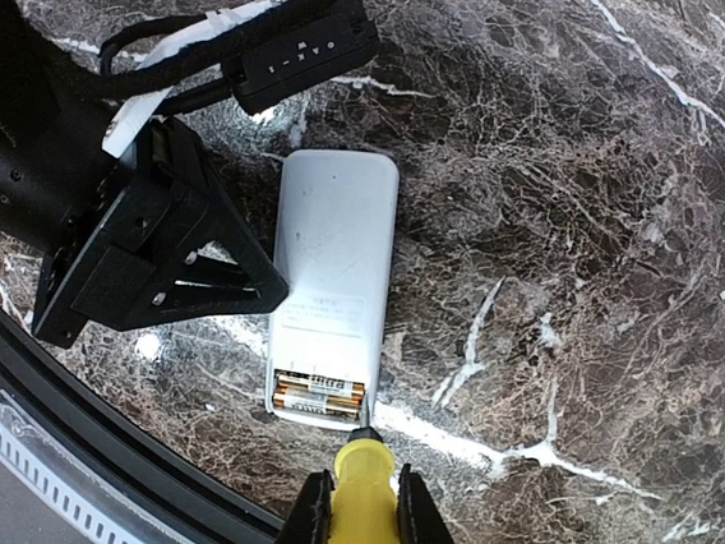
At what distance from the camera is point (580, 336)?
8.07 inches

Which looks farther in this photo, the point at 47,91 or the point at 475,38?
the point at 475,38

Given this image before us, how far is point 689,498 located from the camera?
0.20m

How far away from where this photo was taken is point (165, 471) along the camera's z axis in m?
0.23

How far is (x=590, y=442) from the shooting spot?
208mm

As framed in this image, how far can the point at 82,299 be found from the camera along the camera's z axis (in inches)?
4.16

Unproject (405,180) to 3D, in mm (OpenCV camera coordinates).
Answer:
(21, -44, 207)

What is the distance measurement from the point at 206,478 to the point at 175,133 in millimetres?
195

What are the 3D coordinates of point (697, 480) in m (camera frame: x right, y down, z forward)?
(0.217, 0.136, 0.203)

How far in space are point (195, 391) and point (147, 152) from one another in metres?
0.16

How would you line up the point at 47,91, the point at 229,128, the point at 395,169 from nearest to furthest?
the point at 47,91 < the point at 395,169 < the point at 229,128

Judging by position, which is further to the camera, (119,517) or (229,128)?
(119,517)

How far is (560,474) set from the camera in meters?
0.21

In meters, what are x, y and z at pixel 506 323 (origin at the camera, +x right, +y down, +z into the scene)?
(0.071, 0.026, 0.208)

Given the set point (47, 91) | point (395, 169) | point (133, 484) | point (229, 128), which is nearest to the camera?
point (47, 91)

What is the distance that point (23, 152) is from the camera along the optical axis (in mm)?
94

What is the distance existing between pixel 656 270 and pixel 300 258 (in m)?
0.19

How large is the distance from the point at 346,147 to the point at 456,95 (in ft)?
0.20

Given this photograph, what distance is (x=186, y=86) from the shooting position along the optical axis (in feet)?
0.70

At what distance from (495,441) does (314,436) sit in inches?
3.79

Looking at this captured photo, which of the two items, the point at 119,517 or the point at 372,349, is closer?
the point at 372,349

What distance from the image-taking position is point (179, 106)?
13.0cm
